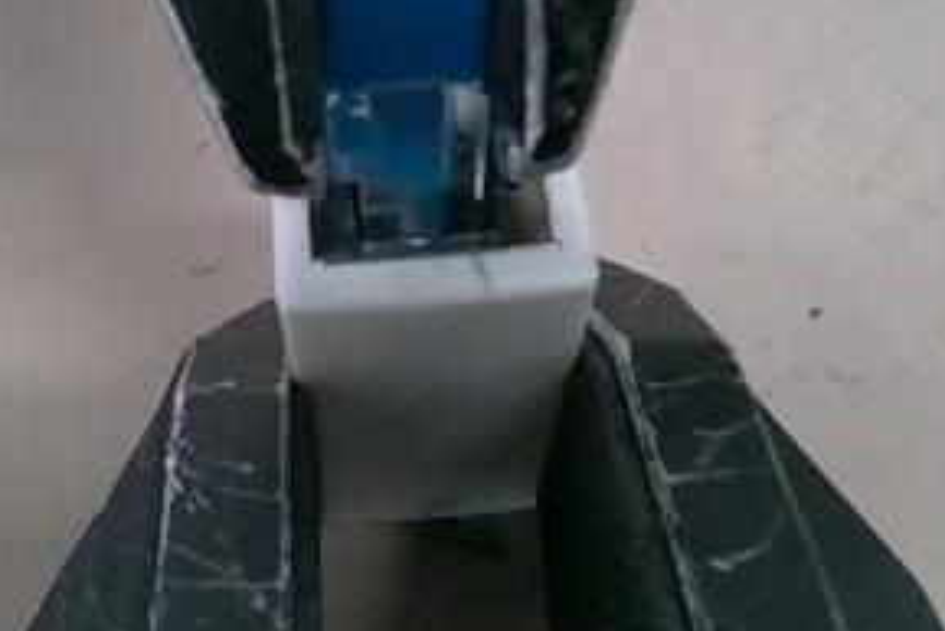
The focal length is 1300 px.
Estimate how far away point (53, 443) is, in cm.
10.2
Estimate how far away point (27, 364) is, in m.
0.11
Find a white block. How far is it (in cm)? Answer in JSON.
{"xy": [426, 364], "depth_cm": 7.8}
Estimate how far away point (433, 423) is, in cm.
8.3
